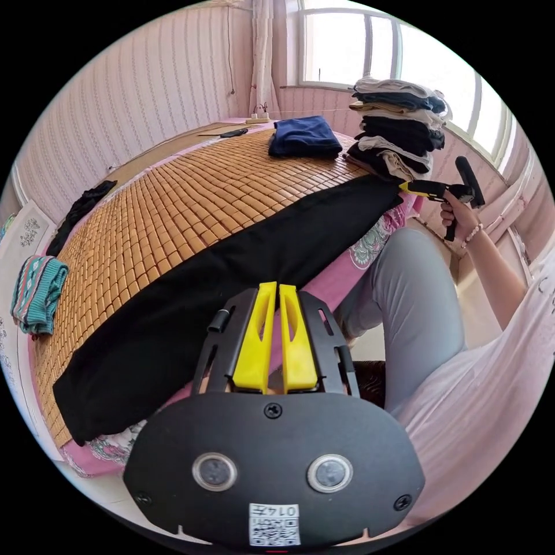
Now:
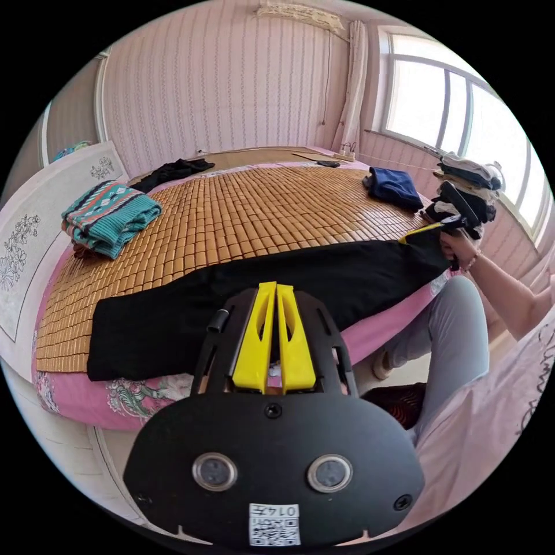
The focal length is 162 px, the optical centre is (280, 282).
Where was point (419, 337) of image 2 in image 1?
[368, 309]
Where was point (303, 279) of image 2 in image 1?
[144, 326]
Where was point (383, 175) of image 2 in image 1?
[287, 127]
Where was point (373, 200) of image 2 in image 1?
[278, 159]
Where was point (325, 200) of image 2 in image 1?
[208, 183]
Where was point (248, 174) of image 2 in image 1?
[141, 182]
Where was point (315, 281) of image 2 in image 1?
[154, 324]
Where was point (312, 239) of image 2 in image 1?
[174, 251]
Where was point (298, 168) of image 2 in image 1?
[195, 151]
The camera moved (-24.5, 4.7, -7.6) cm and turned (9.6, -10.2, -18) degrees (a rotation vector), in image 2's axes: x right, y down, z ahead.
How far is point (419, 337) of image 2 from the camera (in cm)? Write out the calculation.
Same point in image 1: (368, 309)
Lens distortion: too large to triangulate
Depth ≈ 50.6 cm
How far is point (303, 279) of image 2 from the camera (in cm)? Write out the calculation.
Same point in image 1: (144, 326)
Lens distortion: too large to triangulate
Depth ≈ 31.2 cm
